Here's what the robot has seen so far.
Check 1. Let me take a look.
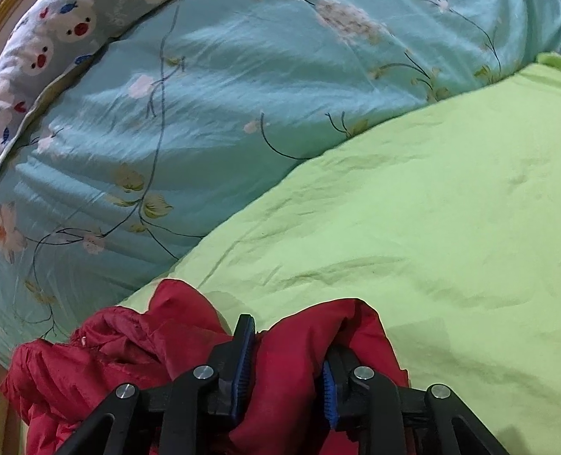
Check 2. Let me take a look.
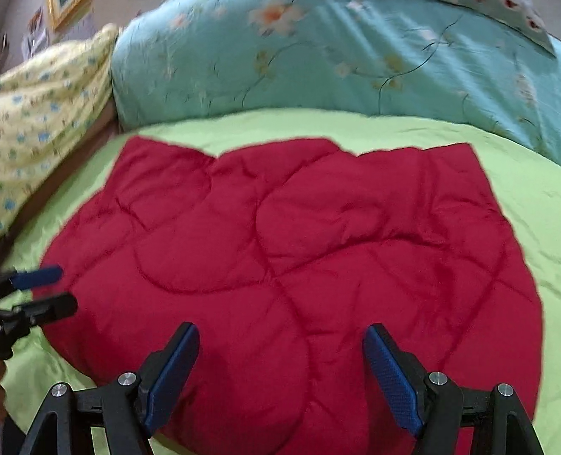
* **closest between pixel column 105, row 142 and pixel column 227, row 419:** pixel column 227, row 419
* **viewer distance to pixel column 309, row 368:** 4.3 inches
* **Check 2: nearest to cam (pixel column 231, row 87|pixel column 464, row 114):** pixel column 464, row 114
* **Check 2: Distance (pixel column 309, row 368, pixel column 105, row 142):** 36.2 inches
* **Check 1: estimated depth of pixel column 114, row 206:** 10.3 inches
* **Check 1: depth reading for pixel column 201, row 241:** 11.7 inches
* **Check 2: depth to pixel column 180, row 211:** 8.9 inches
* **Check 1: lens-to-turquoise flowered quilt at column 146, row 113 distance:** 9.2 inches
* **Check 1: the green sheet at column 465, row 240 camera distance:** 5.7 inches
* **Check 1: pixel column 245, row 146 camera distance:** 10.3 inches
